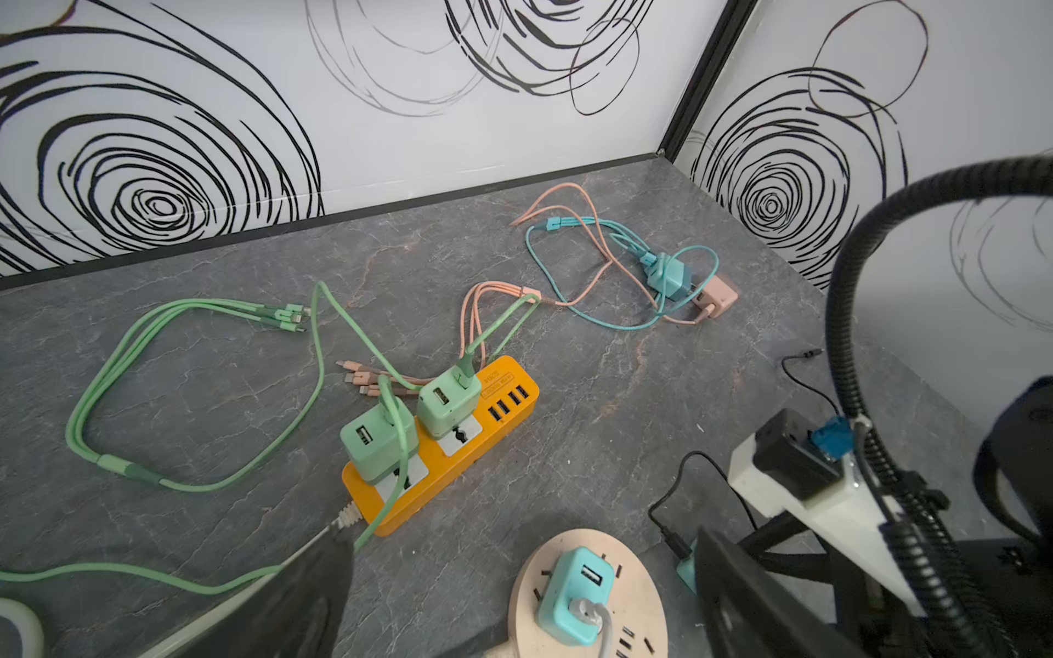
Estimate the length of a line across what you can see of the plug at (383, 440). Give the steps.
Actual span ≈ 3.9 cm
Edge pixels: (364, 412), (398, 463)
Span in pixels = √((398 − 364)² + (463 − 412)²) = 61 px
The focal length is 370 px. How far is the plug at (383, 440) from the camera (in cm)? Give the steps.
Distance from the camera = focal length × actual span ÷ span in pixels = 370 × 3.9 ÷ 61 = 23.7 cm
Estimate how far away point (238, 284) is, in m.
0.355
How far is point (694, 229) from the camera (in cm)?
56.0
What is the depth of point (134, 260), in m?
0.354
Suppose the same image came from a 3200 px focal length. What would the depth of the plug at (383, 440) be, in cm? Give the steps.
Distance from the camera = focal length × actual span ÷ span in pixels = 3200 × 3.9 ÷ 61 = 204.6 cm
